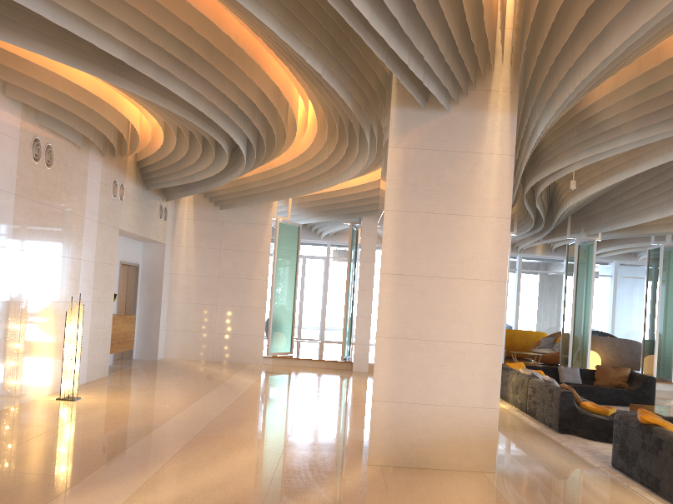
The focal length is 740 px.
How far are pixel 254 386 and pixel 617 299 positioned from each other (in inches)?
627

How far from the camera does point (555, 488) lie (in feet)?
21.8

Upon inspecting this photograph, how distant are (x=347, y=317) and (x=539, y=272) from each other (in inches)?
381

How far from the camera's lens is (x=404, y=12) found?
545 centimetres

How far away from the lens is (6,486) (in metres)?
5.59

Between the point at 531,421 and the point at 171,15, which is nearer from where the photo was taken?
the point at 171,15

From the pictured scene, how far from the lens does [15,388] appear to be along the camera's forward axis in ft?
30.3

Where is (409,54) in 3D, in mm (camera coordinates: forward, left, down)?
(6017, -584, -1586)

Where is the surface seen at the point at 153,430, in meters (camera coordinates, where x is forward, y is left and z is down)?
(8.21, 2.04, 2.00)

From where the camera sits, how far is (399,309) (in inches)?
284

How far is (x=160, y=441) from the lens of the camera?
7634mm

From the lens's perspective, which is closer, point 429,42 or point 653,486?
point 429,42

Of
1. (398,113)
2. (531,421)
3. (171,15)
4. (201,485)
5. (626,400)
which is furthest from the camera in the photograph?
(626,400)

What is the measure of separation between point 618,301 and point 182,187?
51.9ft

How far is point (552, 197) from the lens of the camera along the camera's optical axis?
15.1m

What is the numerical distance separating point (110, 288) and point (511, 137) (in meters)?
8.07

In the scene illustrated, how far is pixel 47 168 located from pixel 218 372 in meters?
6.04

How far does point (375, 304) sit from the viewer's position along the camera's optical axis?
7704 mm

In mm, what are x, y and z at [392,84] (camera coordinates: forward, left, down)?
(7372, -552, -1650)

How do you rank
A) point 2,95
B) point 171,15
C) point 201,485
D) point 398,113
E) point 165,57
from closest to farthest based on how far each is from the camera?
point 201,485 → point 171,15 → point 165,57 → point 398,113 → point 2,95

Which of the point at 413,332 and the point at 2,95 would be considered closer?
the point at 413,332

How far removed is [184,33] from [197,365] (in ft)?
34.0

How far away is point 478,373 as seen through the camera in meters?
7.18
